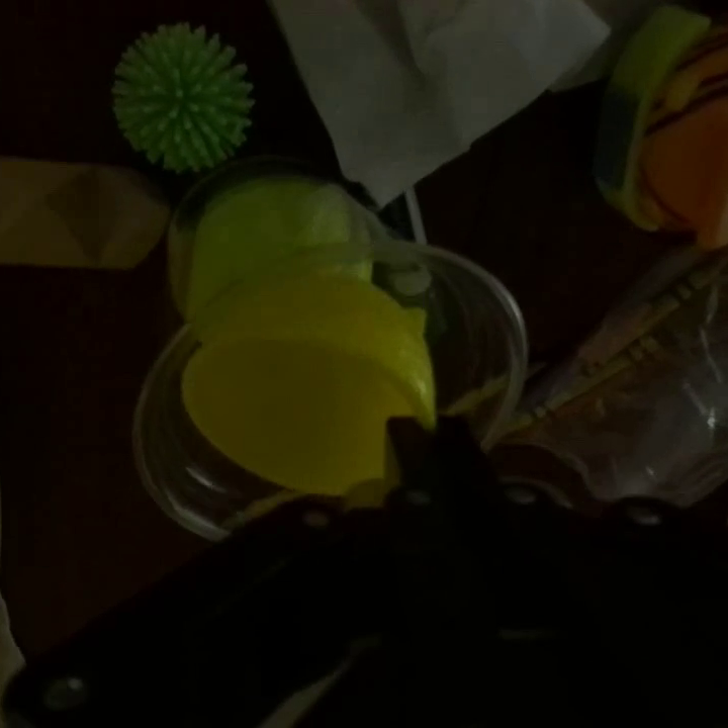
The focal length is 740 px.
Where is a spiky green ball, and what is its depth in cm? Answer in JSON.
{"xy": [182, 99], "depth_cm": 21.0}
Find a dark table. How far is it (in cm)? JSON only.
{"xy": [72, 434], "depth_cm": 29.5}
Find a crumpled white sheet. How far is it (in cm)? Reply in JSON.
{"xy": [434, 87], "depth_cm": 21.5}
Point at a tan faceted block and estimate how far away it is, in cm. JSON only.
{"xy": [31, 210], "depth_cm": 21.8}
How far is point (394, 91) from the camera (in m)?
0.214
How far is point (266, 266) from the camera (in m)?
0.180
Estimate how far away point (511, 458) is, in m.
0.382
